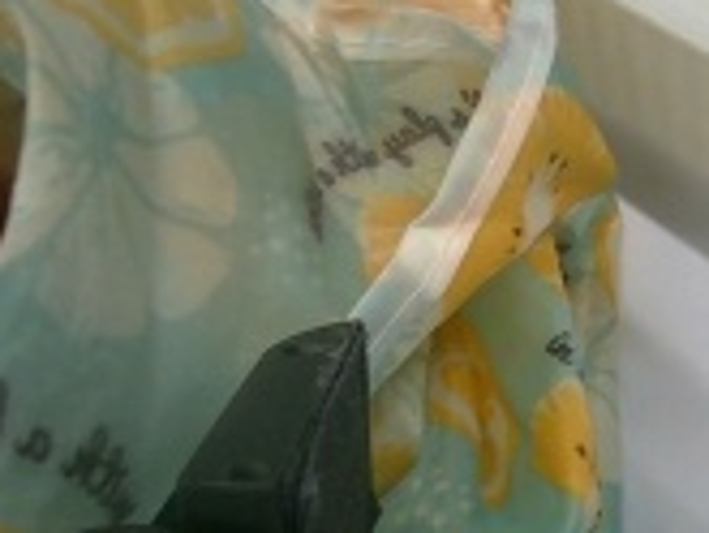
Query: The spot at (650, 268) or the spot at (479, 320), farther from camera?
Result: spot at (650, 268)
